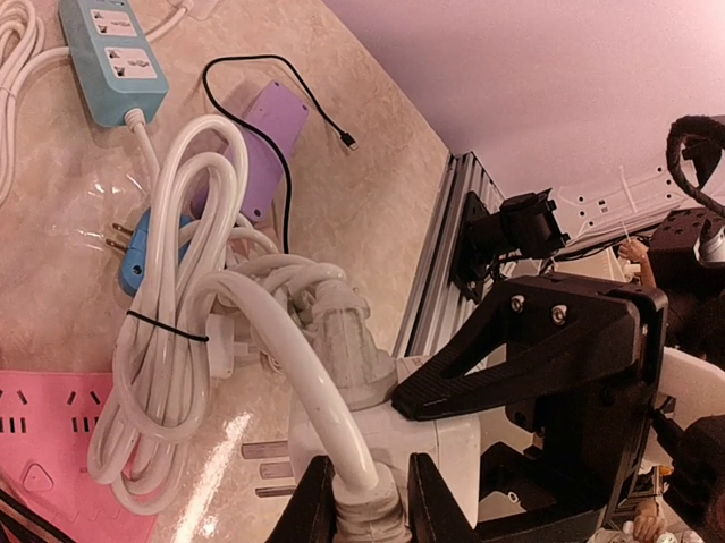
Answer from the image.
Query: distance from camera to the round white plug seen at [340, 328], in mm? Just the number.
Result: 120
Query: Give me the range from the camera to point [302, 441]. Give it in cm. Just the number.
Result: 10.2
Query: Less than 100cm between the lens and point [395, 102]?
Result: yes
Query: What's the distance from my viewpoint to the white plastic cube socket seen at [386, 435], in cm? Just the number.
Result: 10.6
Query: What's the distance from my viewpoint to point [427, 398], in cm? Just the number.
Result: 10.9
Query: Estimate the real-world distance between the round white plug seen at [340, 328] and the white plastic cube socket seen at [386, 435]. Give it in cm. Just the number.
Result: 3.5
